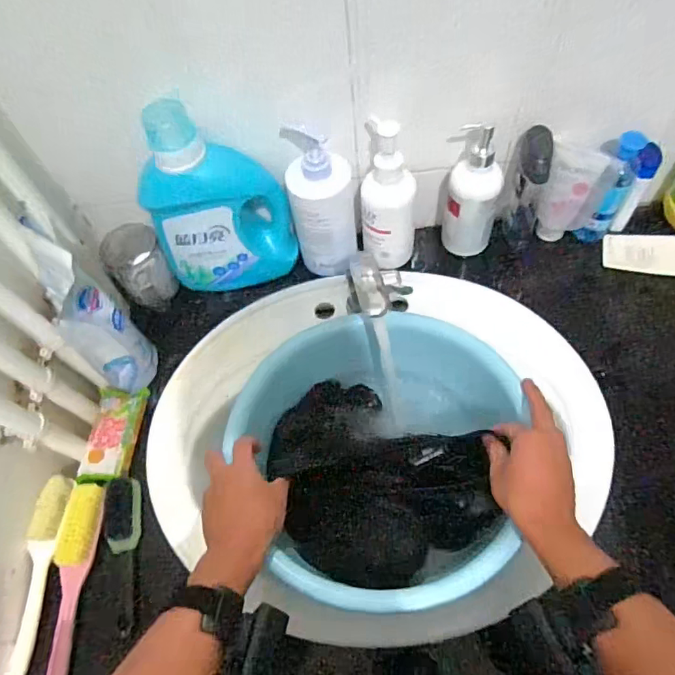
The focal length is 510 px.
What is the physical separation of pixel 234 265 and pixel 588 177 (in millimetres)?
474

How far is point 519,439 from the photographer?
49.5 cm

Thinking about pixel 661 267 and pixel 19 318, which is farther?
pixel 661 267

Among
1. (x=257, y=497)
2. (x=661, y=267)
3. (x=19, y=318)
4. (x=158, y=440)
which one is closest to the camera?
(x=257, y=497)

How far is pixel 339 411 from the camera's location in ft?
2.161

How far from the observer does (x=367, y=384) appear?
2.226 feet

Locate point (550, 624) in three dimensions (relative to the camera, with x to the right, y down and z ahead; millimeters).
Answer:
(170, 228, 404)

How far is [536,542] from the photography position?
0.428 m

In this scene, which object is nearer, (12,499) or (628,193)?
(12,499)

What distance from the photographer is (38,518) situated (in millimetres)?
581

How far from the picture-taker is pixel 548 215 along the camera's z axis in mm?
698

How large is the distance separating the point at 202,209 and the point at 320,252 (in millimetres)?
167

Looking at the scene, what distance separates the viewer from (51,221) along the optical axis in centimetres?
59.6

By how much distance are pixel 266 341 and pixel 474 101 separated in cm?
40.2

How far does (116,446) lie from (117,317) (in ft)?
0.527

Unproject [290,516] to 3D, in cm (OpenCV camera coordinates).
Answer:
(-5.3, 20.5, 58.1)

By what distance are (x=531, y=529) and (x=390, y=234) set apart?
402 mm

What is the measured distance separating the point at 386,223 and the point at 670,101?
365 millimetres

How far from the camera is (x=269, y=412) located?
23.98 inches

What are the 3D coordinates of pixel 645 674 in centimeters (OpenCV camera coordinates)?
(20.4, 22.2, 33.5)

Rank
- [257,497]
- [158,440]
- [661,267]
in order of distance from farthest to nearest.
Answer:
[661,267] → [158,440] → [257,497]

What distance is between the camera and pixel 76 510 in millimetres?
589

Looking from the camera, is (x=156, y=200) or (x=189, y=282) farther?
(x=189, y=282)
